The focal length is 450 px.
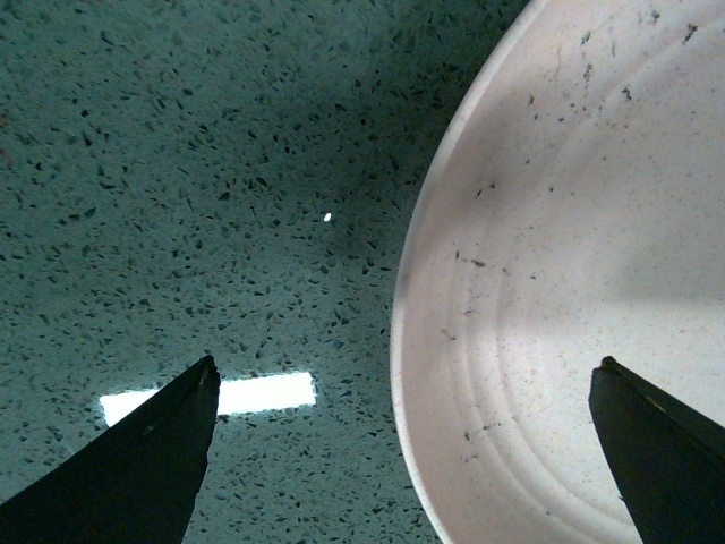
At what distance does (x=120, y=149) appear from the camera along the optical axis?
0.123m

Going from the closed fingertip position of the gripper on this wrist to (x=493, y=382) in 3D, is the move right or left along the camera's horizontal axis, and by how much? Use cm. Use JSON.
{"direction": "right", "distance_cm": 2.9}

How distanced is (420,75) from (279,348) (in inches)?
3.37

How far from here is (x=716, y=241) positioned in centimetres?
12.2

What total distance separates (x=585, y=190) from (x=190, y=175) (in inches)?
4.20

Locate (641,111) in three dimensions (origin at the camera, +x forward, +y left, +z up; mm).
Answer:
(115, -72, 43)

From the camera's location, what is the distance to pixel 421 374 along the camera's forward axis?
0.115m

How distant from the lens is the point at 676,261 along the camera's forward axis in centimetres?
12.3

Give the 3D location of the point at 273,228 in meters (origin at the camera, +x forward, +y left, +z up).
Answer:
(0.127, 0.025, 0.014)

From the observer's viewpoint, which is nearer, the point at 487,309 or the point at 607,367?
the point at 607,367

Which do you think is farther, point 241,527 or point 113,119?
point 241,527

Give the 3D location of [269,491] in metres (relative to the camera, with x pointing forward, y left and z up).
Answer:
(0.148, 0.031, -0.070)

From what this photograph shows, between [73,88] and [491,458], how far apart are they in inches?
6.14

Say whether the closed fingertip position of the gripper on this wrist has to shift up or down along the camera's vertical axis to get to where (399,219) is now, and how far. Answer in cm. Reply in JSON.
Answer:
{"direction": "up", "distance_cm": 3.8}

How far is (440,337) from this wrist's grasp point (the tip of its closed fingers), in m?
0.022

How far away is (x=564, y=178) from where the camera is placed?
0.119 metres

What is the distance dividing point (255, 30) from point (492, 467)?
138mm

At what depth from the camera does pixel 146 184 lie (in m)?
0.125

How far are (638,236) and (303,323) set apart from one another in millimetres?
96

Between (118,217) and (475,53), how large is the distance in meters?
0.106

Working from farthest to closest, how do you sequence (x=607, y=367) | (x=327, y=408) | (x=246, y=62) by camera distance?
(x=327, y=408)
(x=246, y=62)
(x=607, y=367)

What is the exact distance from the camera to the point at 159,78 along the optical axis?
0.386 ft

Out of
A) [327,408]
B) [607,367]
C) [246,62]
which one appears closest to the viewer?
[607,367]

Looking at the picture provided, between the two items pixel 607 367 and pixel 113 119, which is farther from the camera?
pixel 113 119

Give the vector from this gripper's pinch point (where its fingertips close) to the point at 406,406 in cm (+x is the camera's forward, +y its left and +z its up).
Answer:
(0.8, -0.2, -1.0)

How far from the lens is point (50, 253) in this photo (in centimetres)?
13.1

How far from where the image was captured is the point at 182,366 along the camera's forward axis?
0.139 m
